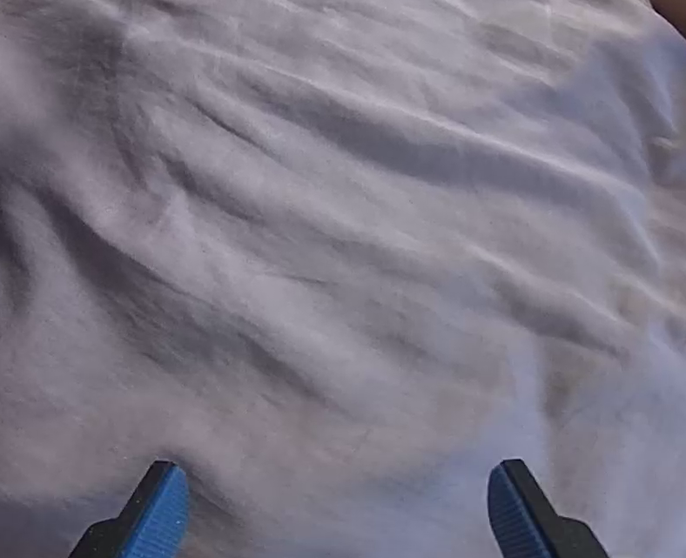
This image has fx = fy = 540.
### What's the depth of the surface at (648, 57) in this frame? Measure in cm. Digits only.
19.3

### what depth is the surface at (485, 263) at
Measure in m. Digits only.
0.153

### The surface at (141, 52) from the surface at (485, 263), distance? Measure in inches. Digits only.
5.2

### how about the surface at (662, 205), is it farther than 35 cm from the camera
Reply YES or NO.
NO

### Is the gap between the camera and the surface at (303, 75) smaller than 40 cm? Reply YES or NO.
YES

